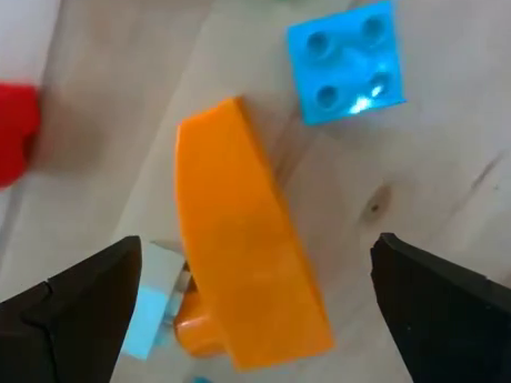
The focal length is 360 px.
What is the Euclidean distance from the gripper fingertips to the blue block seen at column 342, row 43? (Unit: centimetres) 6.9 centimetres
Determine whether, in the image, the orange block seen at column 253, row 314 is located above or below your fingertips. below
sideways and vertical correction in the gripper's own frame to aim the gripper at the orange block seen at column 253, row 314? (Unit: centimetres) 0.1 centimetres right; 3.1 centimetres down
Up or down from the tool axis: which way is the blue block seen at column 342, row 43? up
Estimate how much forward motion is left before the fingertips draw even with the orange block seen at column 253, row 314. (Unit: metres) 0.007 metres
